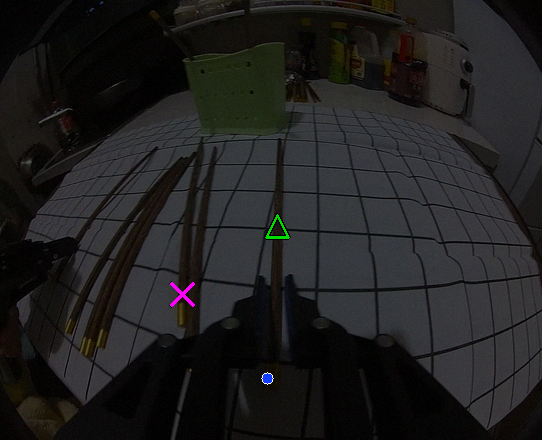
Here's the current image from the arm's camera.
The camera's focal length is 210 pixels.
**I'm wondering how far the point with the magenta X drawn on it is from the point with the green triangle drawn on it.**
About 3.4 in

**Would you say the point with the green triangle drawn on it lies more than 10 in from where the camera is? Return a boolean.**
False

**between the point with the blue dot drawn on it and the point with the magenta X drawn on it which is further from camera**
The point with the magenta X drawn on it

